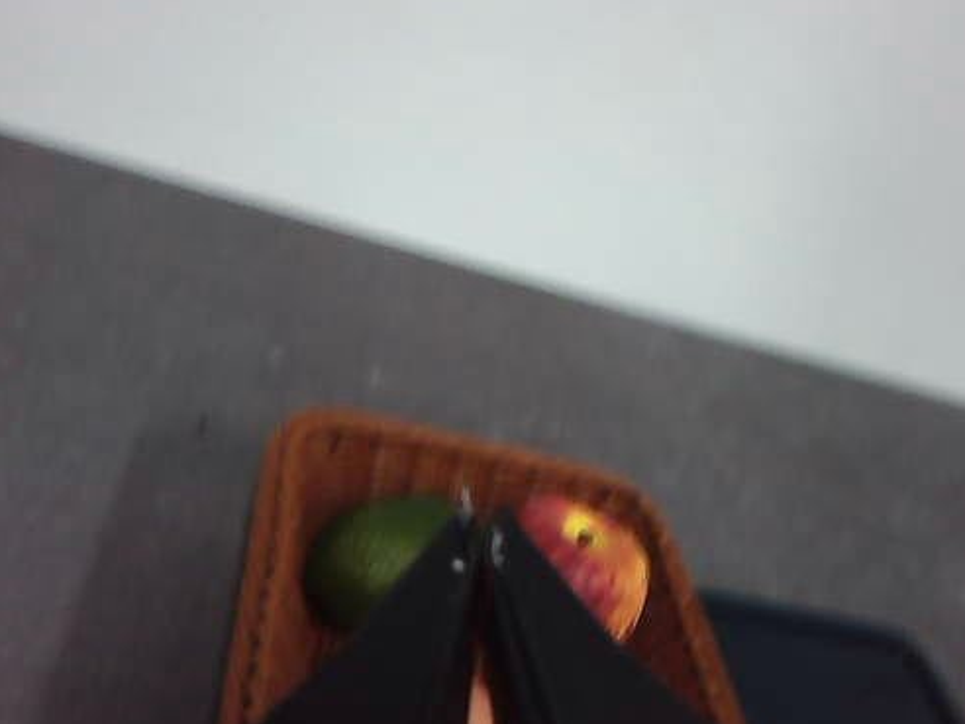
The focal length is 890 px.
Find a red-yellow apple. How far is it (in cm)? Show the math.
Position in the image: (591, 548)
Edge pixels: (547, 494), (640, 606)
Size in the image = √((640 − 547)² + (606 − 494)²) = 146 px
True size ≈ 6.2 cm
Depth = focal length × true size ÷ size in the image = 890 × 6.2 ÷ 146 = 37.8 cm
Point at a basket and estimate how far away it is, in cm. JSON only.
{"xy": [334, 460], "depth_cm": 41.8}
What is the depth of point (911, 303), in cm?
82.3
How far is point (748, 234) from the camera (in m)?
0.770
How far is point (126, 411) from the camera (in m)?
0.469
